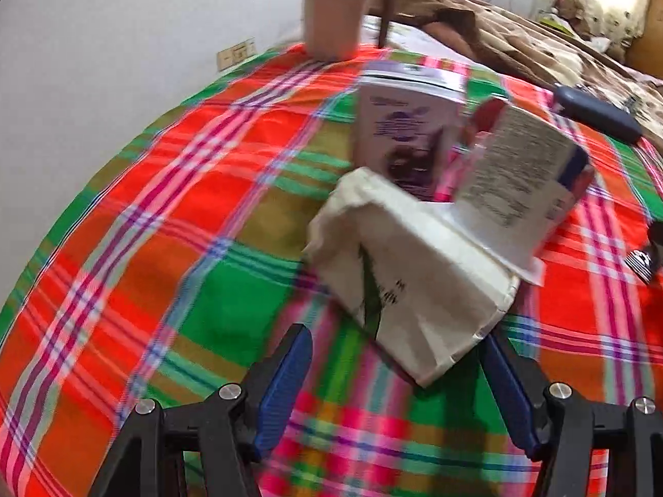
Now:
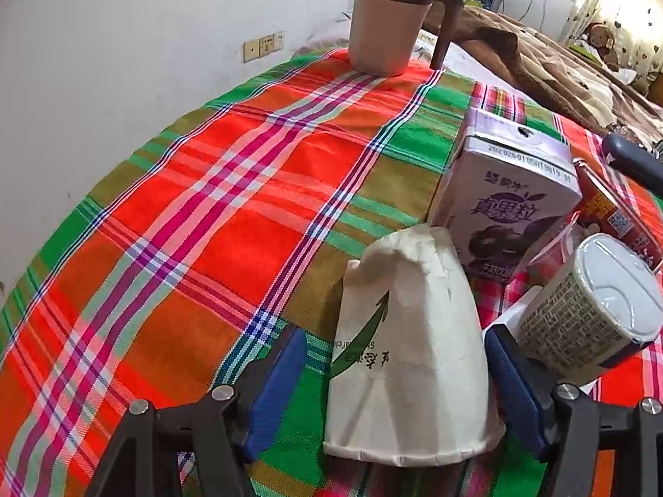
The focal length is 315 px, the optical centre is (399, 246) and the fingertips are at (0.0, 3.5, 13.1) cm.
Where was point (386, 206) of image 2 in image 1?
[325, 156]
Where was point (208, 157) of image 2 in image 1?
[182, 141]
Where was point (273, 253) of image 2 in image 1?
[232, 198]
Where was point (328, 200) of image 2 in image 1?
[276, 156]
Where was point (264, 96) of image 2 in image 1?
[230, 90]
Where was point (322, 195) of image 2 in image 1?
[271, 154]
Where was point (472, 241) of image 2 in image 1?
[386, 164]
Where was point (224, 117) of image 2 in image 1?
[196, 110]
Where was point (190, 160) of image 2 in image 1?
[168, 146]
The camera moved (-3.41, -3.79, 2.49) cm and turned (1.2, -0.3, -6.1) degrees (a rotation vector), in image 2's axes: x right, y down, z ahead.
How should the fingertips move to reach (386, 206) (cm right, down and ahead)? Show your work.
Same point in image 1: (325, 156)
Lens distortion: too large to triangulate
Depth by eye ≈ 17.2 cm
Right of the camera = (x - centre x) * depth / focal length = (386 - 399) * 17.2 / 315 = -0.7 cm
Down from the camera = (y - centre y) * depth / focal length = (206 - 246) * 17.2 / 315 = -2.2 cm
From the fingertips = (right, down, depth) - fingertips = (-0.7, -2.2, 17.2) - (0.0, 3.5, 13.1) = (-0.7, -5.7, 4.1) cm
Would the fingertips close on that exact spot? no
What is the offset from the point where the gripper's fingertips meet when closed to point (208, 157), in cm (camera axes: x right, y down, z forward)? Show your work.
Same point in image 1: (182, 141)
Lens distortion: too large to triangulate
Depth by eye ≈ 17.2 cm
Right of the camera ≈ -12.4 cm
Down from the camera ≈ -5.8 cm
From the fingertips = (right, down, depth) - fingertips = (-12.4, -5.8, 17.2) - (0.0, 3.5, 13.1) = (-12.4, -9.3, 4.1) cm
Would the fingertips close on that exact spot? no
